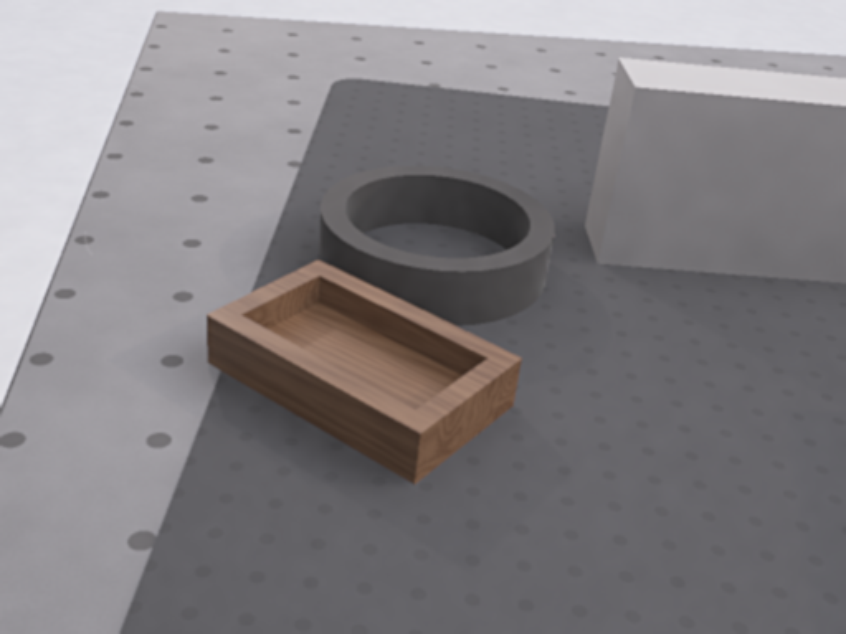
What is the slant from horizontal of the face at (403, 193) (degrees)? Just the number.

90

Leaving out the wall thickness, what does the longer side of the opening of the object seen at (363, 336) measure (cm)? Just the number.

7

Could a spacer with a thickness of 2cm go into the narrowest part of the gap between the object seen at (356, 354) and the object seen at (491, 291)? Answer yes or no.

no

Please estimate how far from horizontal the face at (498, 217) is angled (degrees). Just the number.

90

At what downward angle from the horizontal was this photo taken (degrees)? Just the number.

32

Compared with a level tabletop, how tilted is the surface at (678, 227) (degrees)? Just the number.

90

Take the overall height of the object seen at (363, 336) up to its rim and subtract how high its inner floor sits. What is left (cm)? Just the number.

1

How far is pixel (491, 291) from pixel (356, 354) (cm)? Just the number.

6

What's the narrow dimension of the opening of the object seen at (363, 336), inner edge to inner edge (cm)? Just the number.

4

